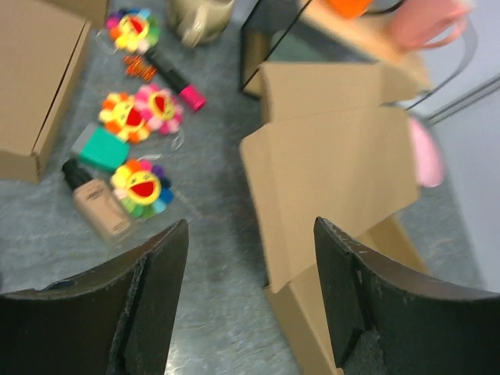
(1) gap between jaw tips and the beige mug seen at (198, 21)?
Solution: About 38.0 cm from the beige mug seen at (198, 21).
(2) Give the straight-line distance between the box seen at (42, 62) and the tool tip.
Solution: My estimate: 29.3 cm.
